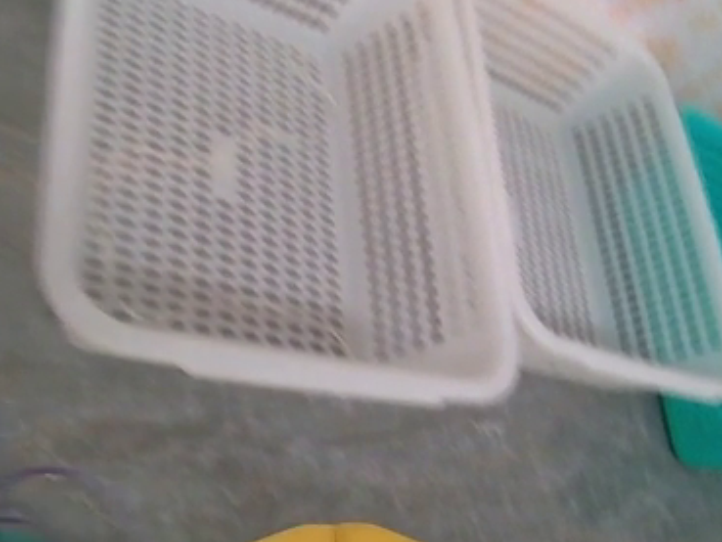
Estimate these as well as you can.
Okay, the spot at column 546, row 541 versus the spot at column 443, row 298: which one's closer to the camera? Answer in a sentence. Out of the spot at column 546, row 541 and the spot at column 443, row 298, closest to the camera is the spot at column 443, row 298.
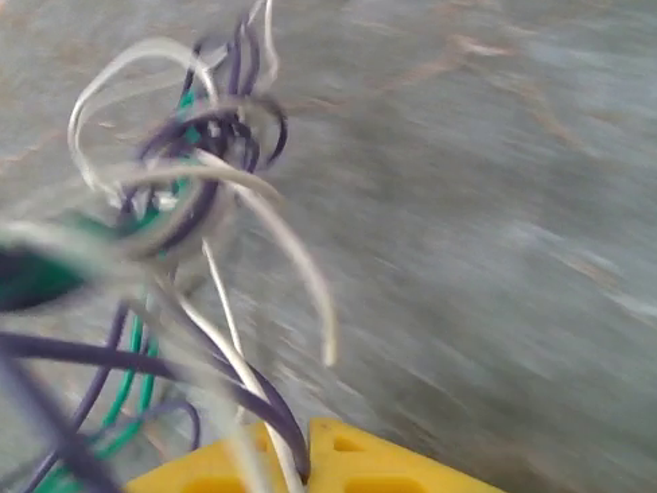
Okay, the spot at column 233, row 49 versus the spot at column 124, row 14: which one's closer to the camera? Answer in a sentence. Out of the spot at column 233, row 49 and the spot at column 124, row 14, closest to the camera is the spot at column 233, row 49.
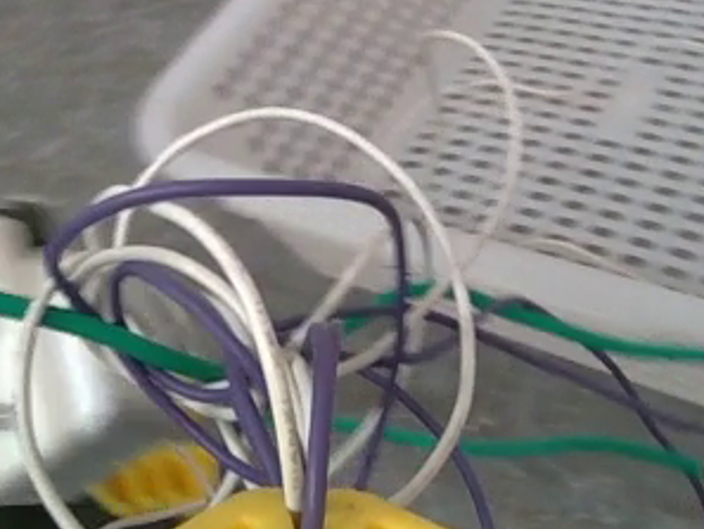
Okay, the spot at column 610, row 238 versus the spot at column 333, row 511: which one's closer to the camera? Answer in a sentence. Out of the spot at column 610, row 238 and the spot at column 333, row 511, closest to the camera is the spot at column 333, row 511.
